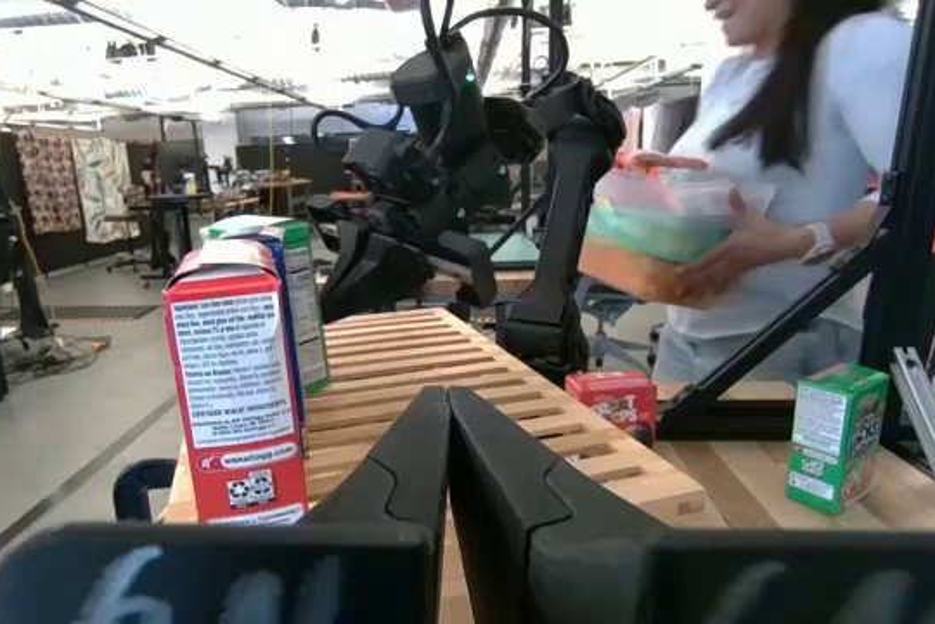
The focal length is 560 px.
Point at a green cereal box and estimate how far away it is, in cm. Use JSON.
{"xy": [840, 396], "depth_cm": 47.6}
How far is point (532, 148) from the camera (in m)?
0.482
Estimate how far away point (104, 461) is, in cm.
244.6
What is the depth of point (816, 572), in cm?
3.6
